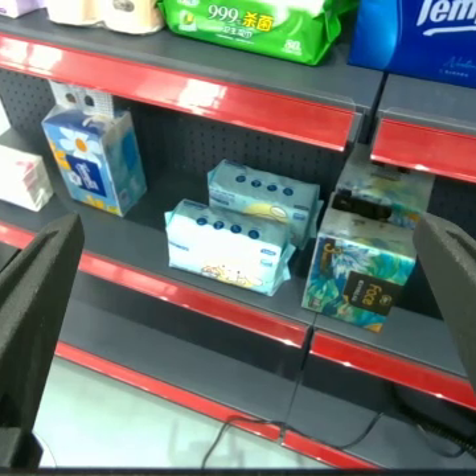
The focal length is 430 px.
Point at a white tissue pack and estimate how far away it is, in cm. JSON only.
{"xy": [233, 246], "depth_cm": 69.3}
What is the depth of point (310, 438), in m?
0.933
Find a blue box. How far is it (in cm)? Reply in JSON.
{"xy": [455, 41], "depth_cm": 40.9}
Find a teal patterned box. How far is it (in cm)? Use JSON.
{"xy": [365, 253], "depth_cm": 57.6}
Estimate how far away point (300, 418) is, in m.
0.958
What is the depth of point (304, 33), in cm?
44.2
